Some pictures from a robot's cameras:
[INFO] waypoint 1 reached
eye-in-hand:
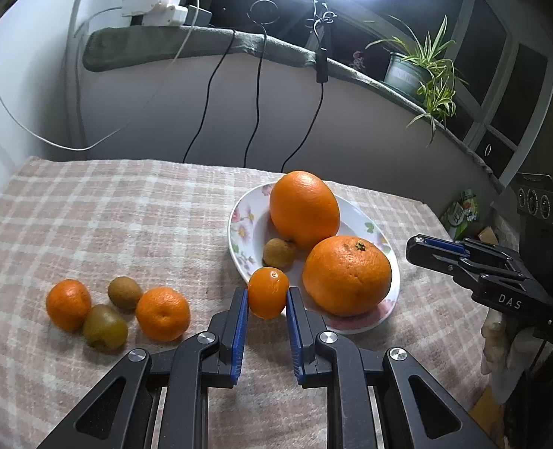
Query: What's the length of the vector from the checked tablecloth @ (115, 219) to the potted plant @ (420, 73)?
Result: Between the checked tablecloth @ (115, 219) and the potted plant @ (420, 73), the distance is 25.9 in.
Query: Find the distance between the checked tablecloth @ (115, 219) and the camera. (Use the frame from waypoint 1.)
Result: The camera depth at the checked tablecloth @ (115, 219) is 7.5 in.
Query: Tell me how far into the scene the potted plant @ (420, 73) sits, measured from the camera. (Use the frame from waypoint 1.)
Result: By my estimate, the potted plant @ (420, 73) is 15.1 in from the camera.
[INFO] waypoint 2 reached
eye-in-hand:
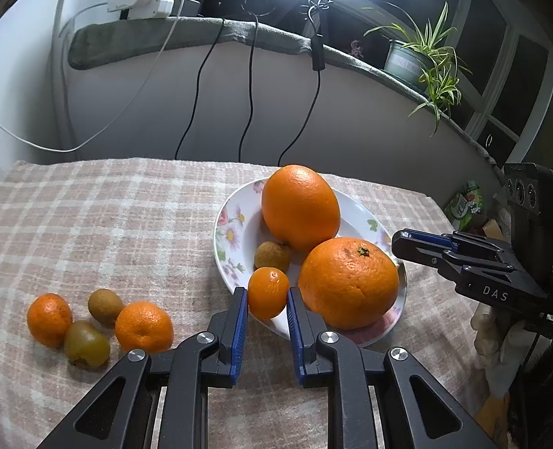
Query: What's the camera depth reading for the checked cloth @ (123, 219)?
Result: The range from the camera to the checked cloth @ (123, 219) is 7.2 in.
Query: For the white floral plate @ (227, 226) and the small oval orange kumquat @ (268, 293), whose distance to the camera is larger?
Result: In this photo, of the white floral plate @ (227, 226) and the small oval orange kumquat @ (268, 293), the more distant one is the white floral plate.
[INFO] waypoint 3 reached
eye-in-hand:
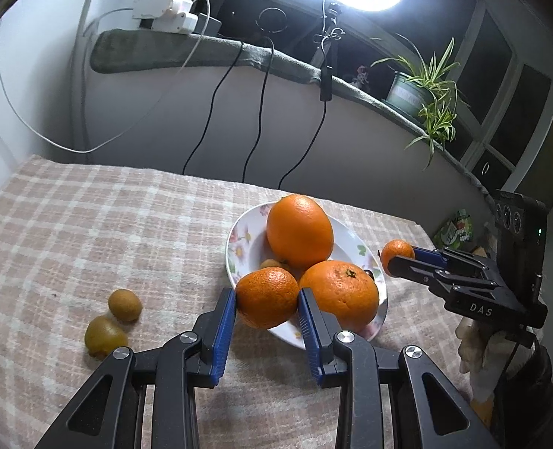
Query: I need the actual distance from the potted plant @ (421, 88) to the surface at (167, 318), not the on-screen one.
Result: The real-world distance between the potted plant @ (421, 88) and the surface at (167, 318) is approximately 26.4 in.
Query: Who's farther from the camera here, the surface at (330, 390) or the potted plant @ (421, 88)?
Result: Looking at the surface at (330, 390) and the potted plant @ (421, 88), the one further back is the potted plant @ (421, 88).
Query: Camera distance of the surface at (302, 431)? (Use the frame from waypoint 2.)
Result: By my estimate, the surface at (302, 431) is 4.1 in from the camera.
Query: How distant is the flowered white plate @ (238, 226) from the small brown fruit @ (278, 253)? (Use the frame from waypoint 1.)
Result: Measured point to point, the small brown fruit @ (278, 253) and the flowered white plate @ (238, 226) are 1.6 in apart.
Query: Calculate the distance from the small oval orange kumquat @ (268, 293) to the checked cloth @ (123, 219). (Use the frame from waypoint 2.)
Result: The segment joining the small oval orange kumquat @ (268, 293) and the checked cloth @ (123, 219) has a length of 6.4 in.
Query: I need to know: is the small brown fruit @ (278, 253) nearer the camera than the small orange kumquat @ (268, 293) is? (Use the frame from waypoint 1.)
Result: No.
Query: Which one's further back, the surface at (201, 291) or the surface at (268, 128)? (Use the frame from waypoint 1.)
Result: Of the surface at (201, 291) and the surface at (268, 128), the more remote from the camera is the surface at (268, 128).
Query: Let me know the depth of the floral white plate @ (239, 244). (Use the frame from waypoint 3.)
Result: The range from the camera to the floral white plate @ (239, 244) is 8.2 in.
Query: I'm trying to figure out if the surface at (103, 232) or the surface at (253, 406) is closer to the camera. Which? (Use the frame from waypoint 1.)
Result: Comparing how far the surface at (103, 232) and the surface at (253, 406) are from the camera, the nearer is the surface at (253, 406).
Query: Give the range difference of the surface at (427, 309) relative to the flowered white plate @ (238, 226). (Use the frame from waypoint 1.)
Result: The additional distance from the camera to the surface at (427, 309), beyond the flowered white plate @ (238, 226), is 1.3 in.
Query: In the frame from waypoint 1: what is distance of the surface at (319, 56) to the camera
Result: The surface at (319, 56) lies at roughly 12.8 in from the camera.
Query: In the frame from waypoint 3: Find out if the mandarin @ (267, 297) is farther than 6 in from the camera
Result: No.
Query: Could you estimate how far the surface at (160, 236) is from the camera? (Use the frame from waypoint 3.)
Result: In camera coordinates, the surface at (160, 236) has a depth of 8.4 in.
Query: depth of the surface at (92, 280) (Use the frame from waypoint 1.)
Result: The surface at (92, 280) sits 5.5 in from the camera.
